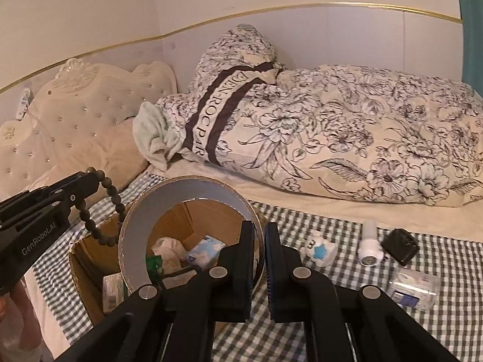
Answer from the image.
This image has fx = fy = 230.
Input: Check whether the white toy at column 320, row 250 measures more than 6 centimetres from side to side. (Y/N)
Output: N
